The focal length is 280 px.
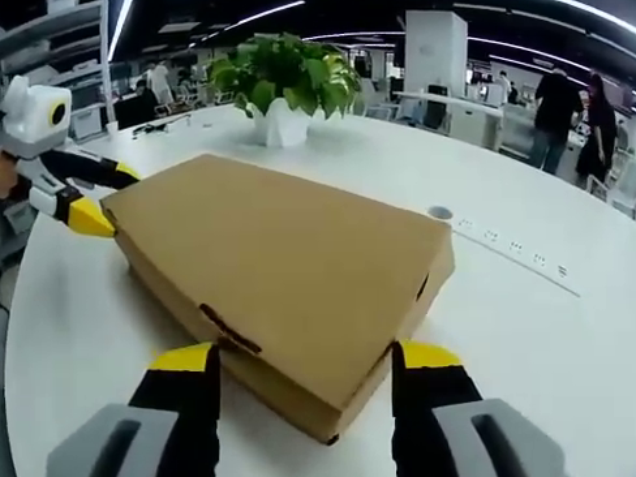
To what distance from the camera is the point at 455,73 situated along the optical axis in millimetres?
3963

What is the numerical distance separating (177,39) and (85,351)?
732.2cm

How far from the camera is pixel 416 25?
384.0cm

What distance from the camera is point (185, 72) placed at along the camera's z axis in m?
5.086

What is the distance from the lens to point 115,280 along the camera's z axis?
0.826 ft

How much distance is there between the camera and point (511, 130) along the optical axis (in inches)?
85.81

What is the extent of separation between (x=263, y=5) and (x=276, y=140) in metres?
5.685

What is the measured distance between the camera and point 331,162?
56.6 centimetres

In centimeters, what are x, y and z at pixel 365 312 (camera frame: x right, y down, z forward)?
(2.1, 3.3, 11.8)

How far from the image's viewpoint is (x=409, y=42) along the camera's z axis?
4.090 meters

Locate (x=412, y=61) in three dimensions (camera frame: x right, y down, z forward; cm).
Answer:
(186.5, -334.0, 424.4)

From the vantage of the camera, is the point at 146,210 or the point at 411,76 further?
the point at 411,76

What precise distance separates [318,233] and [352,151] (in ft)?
1.693

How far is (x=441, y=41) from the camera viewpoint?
3725 millimetres

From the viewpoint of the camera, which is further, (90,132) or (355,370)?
(90,132)

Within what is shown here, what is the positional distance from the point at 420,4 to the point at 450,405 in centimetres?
591.9

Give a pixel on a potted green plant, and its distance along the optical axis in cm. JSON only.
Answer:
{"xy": [283, 81], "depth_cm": 53.5}

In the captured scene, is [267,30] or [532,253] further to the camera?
[267,30]
